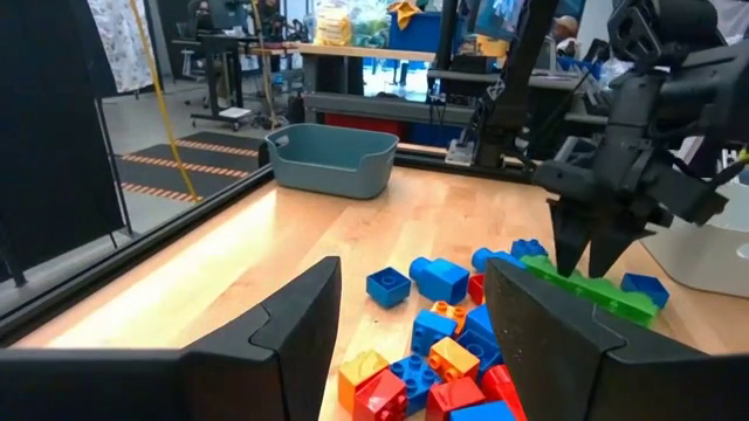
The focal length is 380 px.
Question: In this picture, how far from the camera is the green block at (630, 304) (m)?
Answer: roughly 0.346 meters

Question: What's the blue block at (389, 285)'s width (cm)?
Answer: roughly 3.6 centimeters

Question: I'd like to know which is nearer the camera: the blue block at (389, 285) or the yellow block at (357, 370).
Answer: the yellow block

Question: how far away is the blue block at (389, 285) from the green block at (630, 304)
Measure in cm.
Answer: roughly 22.3 centimeters

